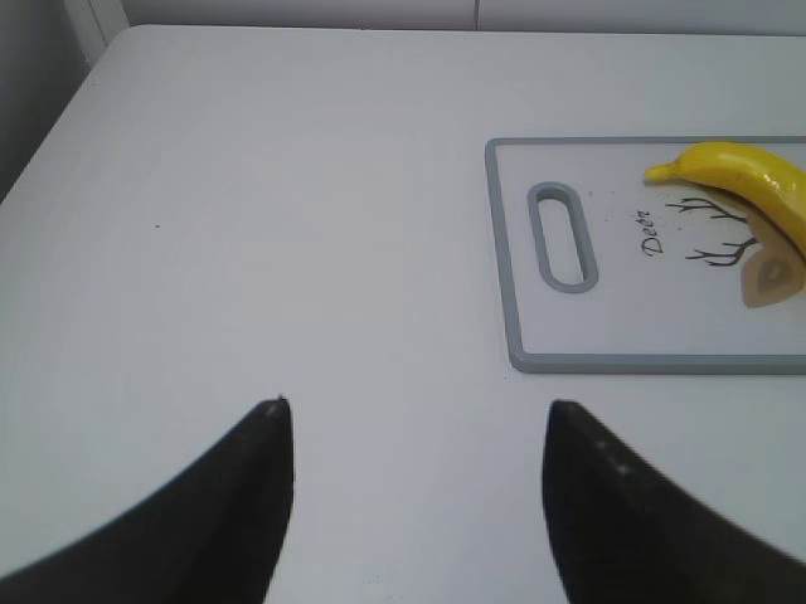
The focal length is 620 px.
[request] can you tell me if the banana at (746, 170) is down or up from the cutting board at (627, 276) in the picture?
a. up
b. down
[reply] a
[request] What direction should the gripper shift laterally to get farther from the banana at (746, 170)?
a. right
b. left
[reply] b
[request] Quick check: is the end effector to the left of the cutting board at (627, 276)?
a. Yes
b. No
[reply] a
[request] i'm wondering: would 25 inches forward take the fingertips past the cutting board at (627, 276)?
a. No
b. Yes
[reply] b
